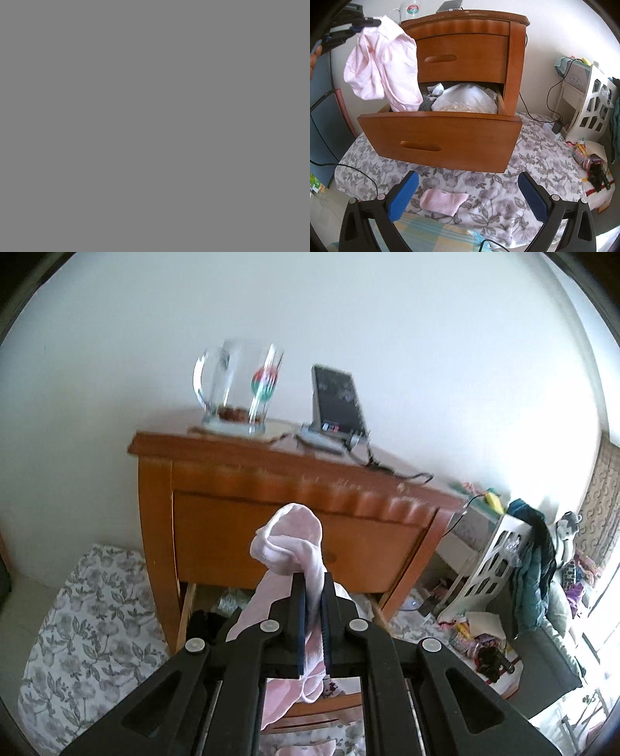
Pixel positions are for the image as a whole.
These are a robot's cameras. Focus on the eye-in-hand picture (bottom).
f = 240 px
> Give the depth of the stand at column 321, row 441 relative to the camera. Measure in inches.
12 in
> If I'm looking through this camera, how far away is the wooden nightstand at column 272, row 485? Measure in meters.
0.27 m
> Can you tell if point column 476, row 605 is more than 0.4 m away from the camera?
Yep
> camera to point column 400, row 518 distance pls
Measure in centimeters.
34 cm
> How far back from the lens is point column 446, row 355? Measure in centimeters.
55 cm
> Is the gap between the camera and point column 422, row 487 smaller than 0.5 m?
Yep
